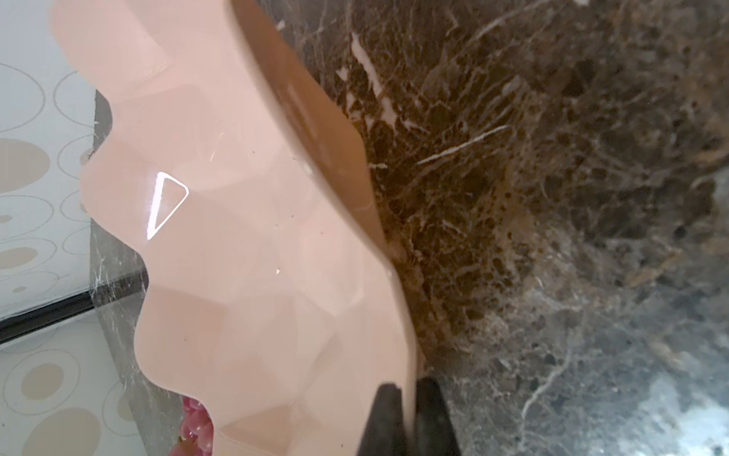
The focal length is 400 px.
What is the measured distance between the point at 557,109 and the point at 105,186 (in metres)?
0.22

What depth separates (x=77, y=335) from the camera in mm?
905

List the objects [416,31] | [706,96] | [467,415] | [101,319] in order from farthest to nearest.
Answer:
[101,319] → [467,415] → [416,31] → [706,96]

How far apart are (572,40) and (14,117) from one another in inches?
23.16

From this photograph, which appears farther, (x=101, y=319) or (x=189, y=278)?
(x=101, y=319)

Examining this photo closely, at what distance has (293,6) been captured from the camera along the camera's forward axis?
17.8 cm

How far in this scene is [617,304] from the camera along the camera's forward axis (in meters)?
0.11

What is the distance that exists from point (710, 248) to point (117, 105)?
0.750ft

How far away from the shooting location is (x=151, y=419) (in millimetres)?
700

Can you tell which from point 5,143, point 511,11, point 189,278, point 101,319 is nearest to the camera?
point 511,11

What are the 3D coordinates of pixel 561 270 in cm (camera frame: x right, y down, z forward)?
(6.0, 1.2, 11.8)

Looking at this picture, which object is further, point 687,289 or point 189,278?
point 189,278

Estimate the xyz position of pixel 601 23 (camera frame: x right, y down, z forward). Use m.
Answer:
(0.059, -0.048, 0.090)

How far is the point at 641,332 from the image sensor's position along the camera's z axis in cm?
10.5

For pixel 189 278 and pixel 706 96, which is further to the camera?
pixel 189 278

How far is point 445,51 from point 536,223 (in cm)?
6.0

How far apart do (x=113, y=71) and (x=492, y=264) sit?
17.7 centimetres

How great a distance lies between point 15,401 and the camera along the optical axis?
829 mm

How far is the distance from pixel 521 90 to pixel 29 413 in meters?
1.01

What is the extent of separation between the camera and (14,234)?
2.137 feet

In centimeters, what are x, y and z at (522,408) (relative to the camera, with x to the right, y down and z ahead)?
(5.6, 5.8, 14.4)

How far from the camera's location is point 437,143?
0.14 m

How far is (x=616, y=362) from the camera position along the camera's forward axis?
0.11 meters
